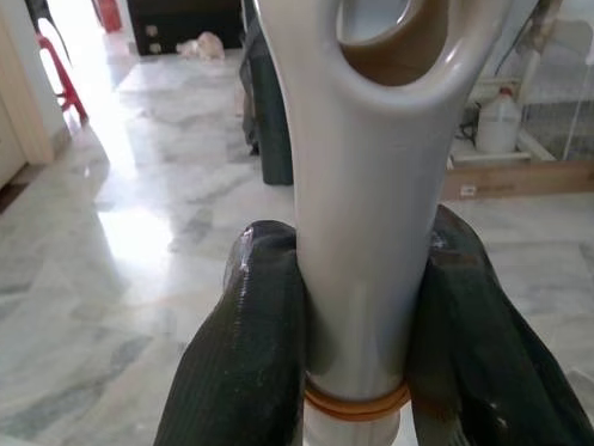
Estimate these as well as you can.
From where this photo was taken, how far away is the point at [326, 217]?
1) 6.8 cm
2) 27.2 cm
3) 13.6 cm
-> 1
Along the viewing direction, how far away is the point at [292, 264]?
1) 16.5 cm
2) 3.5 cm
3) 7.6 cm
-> 3
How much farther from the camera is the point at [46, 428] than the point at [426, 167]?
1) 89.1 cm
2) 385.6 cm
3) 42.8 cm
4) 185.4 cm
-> 1
